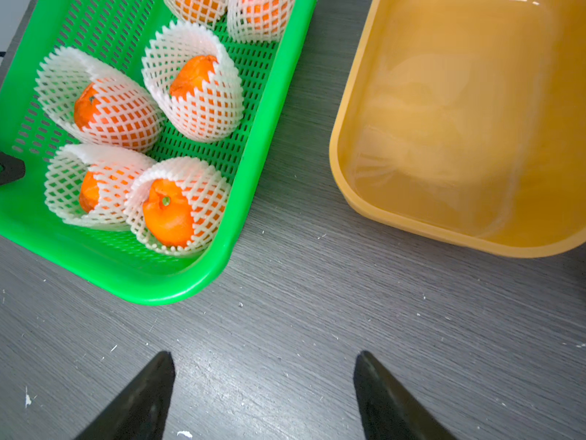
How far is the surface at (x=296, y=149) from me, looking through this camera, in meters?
Around 0.259 m.

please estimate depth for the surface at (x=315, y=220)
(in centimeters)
Somewhere near 24.4 cm.

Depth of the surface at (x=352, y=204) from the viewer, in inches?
Depth: 7.2 in.

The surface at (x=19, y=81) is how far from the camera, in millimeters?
208 mm or so.

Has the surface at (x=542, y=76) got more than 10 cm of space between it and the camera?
Yes

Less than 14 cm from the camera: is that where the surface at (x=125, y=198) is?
No

